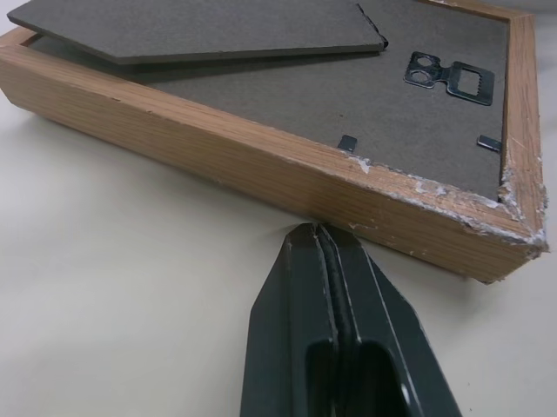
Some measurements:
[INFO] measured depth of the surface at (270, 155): 9 centimeters
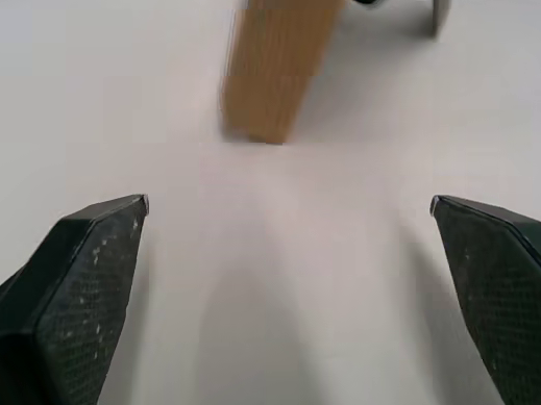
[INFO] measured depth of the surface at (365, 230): 12 centimeters
